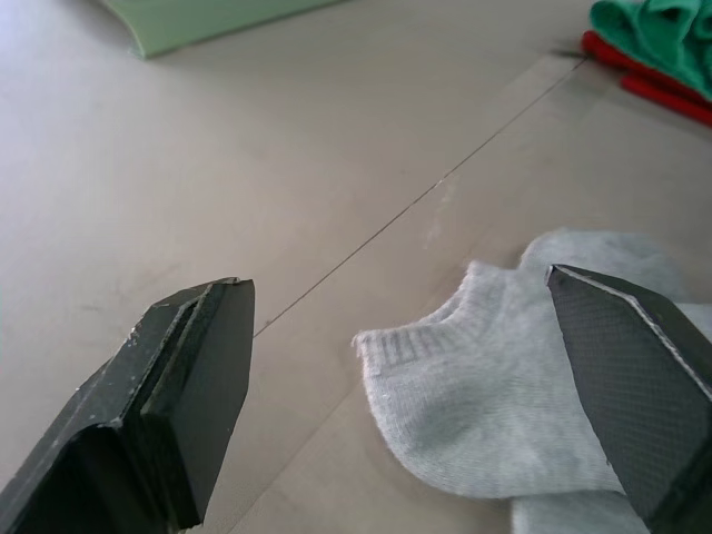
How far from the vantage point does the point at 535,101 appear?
284 mm

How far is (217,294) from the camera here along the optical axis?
0.08 metres

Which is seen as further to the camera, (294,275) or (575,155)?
(575,155)

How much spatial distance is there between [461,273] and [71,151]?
179mm

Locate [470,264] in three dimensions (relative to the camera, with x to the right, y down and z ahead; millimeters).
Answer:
(47, 0, 180)

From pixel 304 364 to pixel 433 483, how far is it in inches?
2.04

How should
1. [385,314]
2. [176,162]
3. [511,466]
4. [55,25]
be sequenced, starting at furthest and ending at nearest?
[55,25], [176,162], [385,314], [511,466]

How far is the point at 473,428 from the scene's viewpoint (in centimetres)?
13.3

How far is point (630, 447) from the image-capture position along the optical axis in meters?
0.07

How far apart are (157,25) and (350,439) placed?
248mm

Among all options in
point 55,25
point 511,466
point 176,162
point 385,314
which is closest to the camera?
point 511,466

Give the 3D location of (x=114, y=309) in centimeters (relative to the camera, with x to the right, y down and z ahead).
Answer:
(-8.0, 1.5, 14.6)

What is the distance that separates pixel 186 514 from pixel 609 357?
74 millimetres

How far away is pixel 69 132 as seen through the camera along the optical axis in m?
0.21

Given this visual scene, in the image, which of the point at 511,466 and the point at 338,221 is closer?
the point at 511,466

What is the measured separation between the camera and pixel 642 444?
0.07 meters

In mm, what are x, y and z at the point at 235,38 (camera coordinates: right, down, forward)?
(-78, -148, 288)

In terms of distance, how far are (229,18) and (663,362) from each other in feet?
0.98

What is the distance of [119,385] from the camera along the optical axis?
59 millimetres

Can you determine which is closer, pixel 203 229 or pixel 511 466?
pixel 511 466

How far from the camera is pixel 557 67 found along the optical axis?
1.065ft

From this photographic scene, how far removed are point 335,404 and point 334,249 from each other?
65mm

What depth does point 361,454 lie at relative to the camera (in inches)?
4.93
